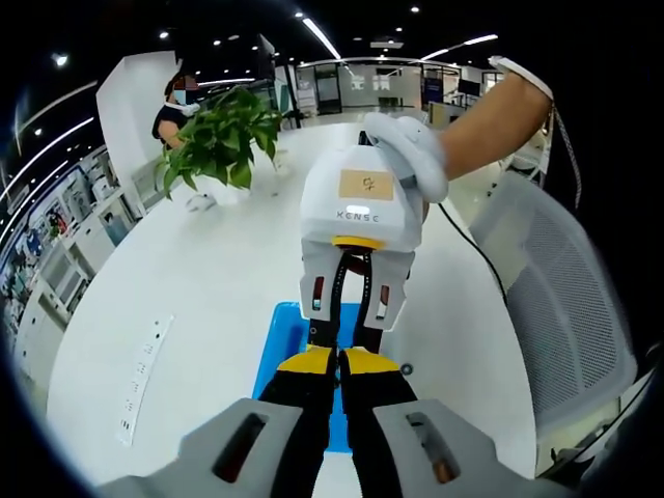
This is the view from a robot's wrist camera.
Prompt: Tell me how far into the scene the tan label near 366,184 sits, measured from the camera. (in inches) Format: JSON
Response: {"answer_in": 3.9}

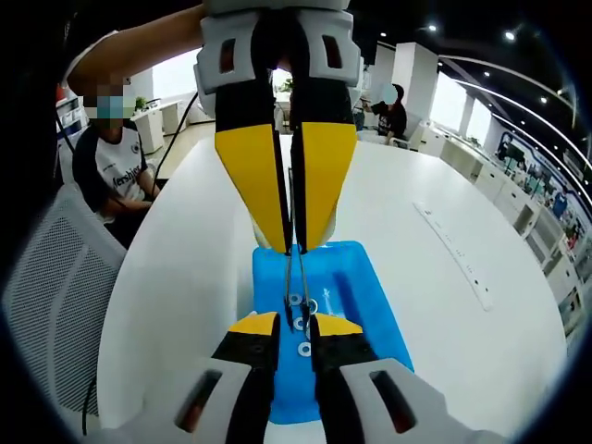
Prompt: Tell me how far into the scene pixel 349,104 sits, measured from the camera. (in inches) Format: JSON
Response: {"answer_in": 2.5}

